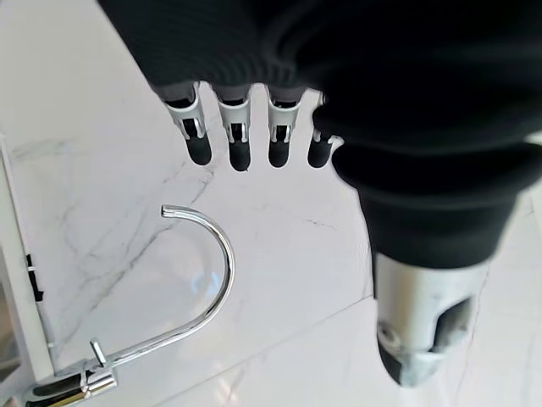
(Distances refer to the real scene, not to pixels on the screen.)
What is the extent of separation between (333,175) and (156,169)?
1.423 feet

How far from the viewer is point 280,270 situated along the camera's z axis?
0.611 metres

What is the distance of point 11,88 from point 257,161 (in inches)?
17.61

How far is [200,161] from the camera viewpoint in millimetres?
170

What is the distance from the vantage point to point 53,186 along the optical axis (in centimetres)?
44.8

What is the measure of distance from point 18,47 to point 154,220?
37.2 centimetres

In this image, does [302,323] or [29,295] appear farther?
[302,323]

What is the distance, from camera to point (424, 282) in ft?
0.181

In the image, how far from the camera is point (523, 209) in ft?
3.633

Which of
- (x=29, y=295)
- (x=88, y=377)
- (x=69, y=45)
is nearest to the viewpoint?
(x=88, y=377)

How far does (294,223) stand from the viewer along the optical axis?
0.638m

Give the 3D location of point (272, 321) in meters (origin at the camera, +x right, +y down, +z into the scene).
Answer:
(-0.008, 0.230, 0.588)

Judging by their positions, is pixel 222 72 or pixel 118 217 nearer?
pixel 222 72

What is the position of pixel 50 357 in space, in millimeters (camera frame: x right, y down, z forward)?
(-358, 220, 415)

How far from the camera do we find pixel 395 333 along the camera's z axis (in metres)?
0.064

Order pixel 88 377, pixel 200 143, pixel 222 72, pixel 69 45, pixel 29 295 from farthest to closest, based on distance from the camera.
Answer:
1. pixel 69 45
2. pixel 29 295
3. pixel 88 377
4. pixel 200 143
5. pixel 222 72

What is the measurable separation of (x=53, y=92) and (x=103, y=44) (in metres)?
0.137

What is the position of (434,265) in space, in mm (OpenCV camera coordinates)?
(32, 9, 53)

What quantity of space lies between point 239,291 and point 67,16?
623mm

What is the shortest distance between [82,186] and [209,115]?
0.285 meters

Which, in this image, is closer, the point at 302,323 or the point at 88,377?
the point at 88,377

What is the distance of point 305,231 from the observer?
650mm

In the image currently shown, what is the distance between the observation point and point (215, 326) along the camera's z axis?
1.761ft
